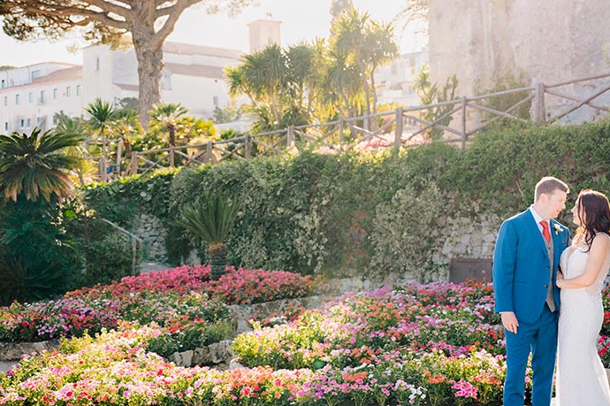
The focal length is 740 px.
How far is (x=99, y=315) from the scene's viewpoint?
11.6m

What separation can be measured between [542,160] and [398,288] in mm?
2889

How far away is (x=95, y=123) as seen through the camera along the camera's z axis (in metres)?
25.7

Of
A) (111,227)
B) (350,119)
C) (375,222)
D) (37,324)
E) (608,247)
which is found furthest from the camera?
(111,227)

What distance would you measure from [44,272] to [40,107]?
4413cm

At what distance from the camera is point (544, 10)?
15.6 m

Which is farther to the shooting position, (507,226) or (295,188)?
(295,188)

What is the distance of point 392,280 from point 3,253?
27.3 feet

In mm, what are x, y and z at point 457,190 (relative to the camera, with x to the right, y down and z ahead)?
(2593, -207, 12483)

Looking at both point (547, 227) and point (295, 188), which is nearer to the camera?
point (547, 227)

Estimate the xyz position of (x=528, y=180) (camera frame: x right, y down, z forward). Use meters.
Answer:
(3.40, -0.33, 11.07)

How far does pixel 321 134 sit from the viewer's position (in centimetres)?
1880

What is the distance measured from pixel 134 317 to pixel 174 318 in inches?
48.0

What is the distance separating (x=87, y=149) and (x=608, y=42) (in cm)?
1720

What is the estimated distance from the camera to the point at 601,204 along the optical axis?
5.03m

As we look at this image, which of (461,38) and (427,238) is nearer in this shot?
(427,238)

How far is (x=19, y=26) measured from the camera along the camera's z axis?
26.2 m

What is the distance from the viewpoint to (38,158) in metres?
16.7

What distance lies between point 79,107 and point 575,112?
148ft

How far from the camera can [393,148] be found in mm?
13657

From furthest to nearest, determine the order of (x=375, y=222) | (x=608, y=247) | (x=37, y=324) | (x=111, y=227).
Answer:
(x=111, y=227), (x=375, y=222), (x=37, y=324), (x=608, y=247)

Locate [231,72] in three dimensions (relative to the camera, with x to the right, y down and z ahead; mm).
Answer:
(-2907, -5173, 29736)

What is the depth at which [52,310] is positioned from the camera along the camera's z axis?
1202 cm
